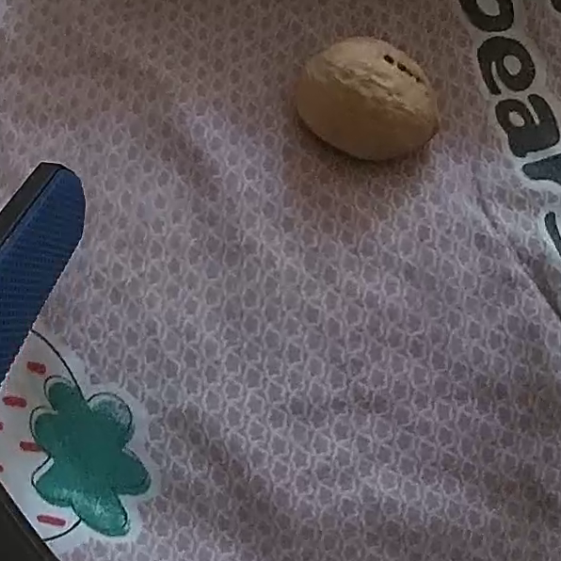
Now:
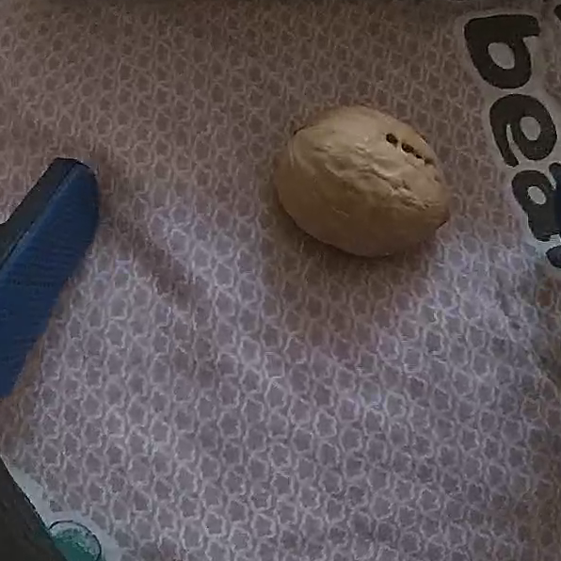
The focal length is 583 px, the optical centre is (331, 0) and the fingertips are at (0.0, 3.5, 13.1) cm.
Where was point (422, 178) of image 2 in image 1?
[413, 90]
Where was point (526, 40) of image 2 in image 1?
out of view
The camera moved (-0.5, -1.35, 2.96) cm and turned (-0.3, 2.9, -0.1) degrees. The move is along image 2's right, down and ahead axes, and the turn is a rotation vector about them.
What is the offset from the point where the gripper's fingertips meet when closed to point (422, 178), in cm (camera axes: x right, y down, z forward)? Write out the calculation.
Same point in image 1: (413, 90)
Lens distortion: small
With the camera's turn undone = (413, 90) rotated by (0.3, -2.9, 0.1) degrees = (383, 86)
Shift in y = 86 - 178 = -92 px
Pixels from centre = 86 - 0 = 86 px
Depth = (focal length * move down - pixels from centre * move ahead) / shift = (583 * (-1.35) - 86 * 2.96) / (-92) = (-787.05 - 254.56) / (-92) = -1041.61 / (-92) = 11.3 cm
Right of the camera: about 1.8 cm
Down from the camera: about 3.6 cm
Offset = (right, down, depth) - fingertips = (1.8, 3.6, 11.3) - (0.0, 3.5, 13.1) = (1.8, 0.1, -1.8) cm
Between the fingers? yes
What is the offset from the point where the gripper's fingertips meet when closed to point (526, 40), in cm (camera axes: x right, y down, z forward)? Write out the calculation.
Same point in image 1: out of view, so can't triangulate
Depth by eye: about 14.7 cm
Right of the camera: about 5.1 cm
Down from the camera: about 1.0 cm
Offset = (right, down, depth) - fingertips = (5.1, 1.0, 14.7) - (0.0, 3.5, 13.1) = (5.1, -2.5, 1.6) cm
Between the fingers? no
